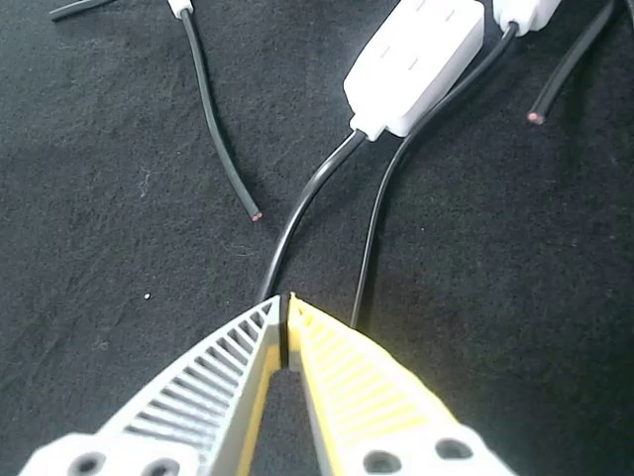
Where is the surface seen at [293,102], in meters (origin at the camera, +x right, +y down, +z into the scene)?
(-0.005, -0.053, 0.186)

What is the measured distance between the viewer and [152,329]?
178 mm

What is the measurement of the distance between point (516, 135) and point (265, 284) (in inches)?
3.99

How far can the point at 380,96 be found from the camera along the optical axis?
0.154 metres

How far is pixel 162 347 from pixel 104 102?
12.5 centimetres

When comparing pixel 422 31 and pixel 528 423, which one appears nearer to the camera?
pixel 528 423

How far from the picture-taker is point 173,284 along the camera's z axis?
0.593 ft

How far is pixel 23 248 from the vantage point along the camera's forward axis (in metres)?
0.212

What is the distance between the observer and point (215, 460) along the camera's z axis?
0.245 feet

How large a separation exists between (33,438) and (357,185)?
0.539ft

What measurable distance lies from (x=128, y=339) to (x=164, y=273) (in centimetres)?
3.0

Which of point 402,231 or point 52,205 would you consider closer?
point 402,231

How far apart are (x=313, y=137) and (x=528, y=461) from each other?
5.08 inches

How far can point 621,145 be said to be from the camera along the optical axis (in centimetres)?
14.3

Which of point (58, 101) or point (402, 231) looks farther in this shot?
point (58, 101)

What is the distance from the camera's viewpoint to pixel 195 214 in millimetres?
187

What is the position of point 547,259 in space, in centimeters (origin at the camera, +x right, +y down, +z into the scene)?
(7.5, 0.8, 14.0)

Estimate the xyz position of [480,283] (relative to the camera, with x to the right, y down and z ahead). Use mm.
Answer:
(56, 16, 145)

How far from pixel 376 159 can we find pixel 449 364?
7.5cm

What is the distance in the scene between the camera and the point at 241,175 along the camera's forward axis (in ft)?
0.605

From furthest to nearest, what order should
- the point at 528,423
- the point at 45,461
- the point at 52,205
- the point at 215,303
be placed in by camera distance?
the point at 52,205, the point at 215,303, the point at 528,423, the point at 45,461

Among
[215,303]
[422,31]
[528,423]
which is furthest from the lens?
[215,303]

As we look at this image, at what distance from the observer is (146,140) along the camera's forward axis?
0.676 ft
